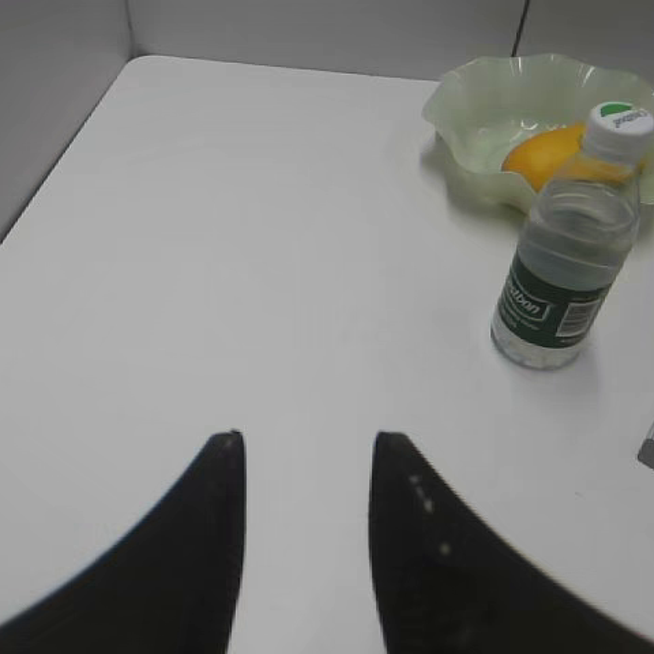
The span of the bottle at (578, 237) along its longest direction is 7 in.
